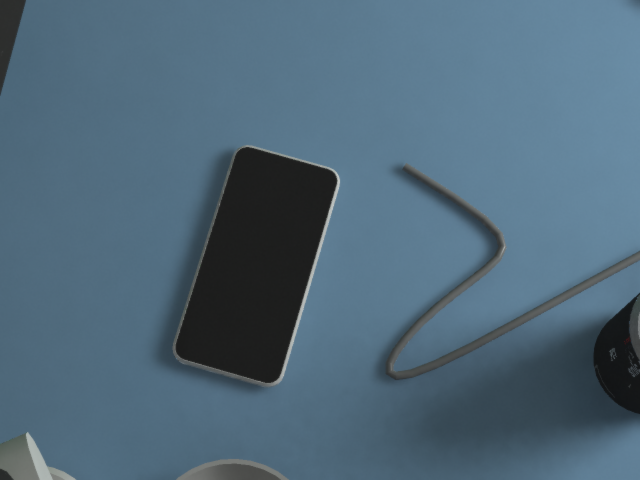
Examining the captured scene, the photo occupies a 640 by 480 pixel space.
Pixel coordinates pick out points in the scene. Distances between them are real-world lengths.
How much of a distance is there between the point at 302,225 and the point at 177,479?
0.19 metres

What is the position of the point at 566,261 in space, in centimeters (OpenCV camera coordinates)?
(17.0, 1.5, 99.2)

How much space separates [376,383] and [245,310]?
0.10m

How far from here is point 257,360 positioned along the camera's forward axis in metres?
0.96

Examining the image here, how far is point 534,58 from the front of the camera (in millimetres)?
1032

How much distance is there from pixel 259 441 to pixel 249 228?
145 millimetres

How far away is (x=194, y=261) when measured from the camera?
98.3cm

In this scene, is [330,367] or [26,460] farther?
[330,367]

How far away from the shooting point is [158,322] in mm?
971

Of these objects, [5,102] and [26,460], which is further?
[5,102]

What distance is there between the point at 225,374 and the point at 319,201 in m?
0.14

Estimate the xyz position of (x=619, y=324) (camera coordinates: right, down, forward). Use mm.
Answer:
(188, 53, 903)

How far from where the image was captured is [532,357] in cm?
97.4

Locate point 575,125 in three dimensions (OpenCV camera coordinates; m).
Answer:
(0.181, -0.081, 1.019)

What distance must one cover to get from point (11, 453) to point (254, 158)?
12.68 inches

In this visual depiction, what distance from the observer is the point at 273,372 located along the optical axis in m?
0.96

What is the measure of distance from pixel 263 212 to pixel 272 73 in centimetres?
10.6

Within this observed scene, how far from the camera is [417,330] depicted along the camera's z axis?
0.97 metres

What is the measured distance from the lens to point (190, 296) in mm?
969

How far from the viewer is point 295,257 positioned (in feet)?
3.21
